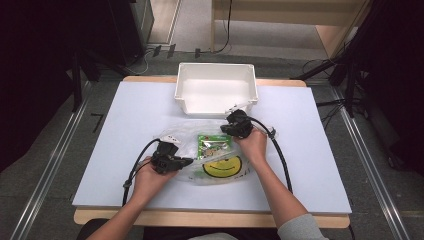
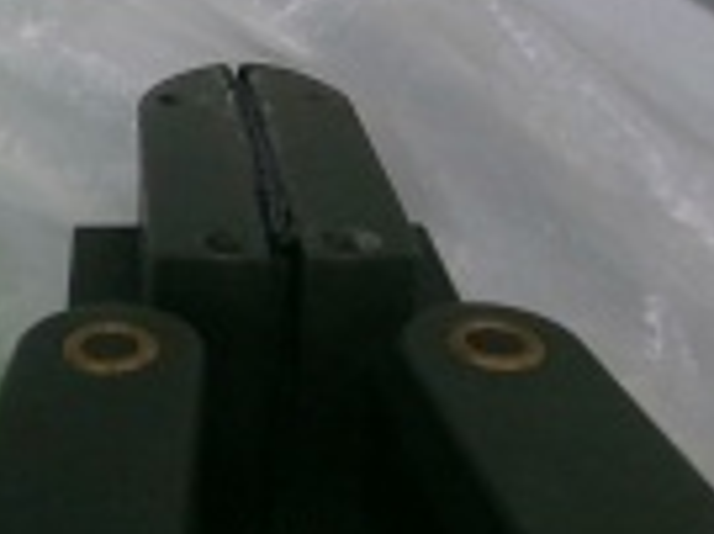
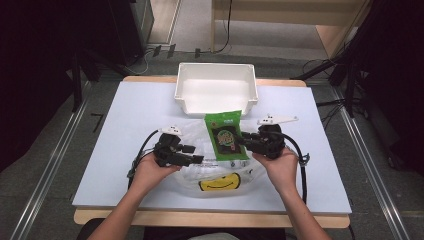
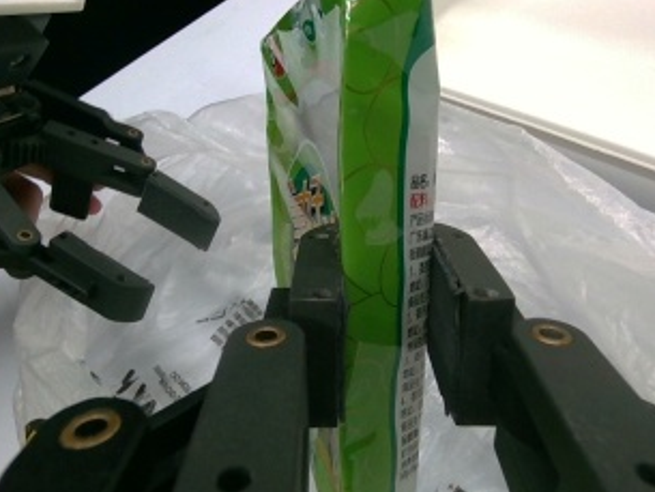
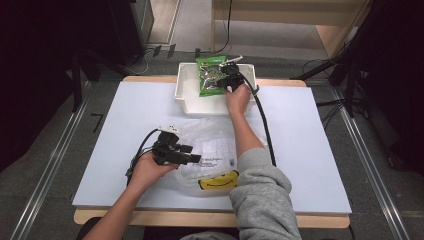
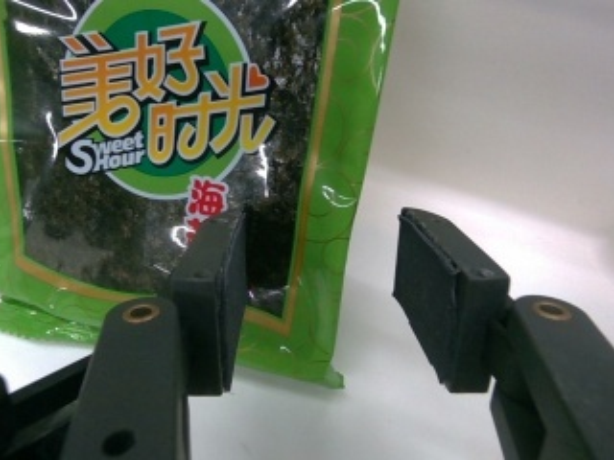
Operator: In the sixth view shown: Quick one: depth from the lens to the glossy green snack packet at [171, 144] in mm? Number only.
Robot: 112
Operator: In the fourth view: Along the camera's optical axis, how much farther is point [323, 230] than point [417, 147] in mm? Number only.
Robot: 29
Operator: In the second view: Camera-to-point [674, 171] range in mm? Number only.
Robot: 118
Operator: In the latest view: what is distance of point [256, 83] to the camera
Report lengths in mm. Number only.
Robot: 104
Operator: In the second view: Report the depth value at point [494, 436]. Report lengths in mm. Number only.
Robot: 67
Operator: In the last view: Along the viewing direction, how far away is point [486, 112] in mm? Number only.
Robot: 123
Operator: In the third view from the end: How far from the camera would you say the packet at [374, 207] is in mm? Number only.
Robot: 82
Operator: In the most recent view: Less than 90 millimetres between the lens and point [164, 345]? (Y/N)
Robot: Y
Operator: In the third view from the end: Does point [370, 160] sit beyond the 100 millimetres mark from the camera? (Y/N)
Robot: N
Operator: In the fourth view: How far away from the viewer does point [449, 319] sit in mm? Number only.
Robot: 80
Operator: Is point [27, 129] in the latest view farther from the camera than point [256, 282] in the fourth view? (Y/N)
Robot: N
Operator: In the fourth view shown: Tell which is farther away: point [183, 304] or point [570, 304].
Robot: point [183, 304]
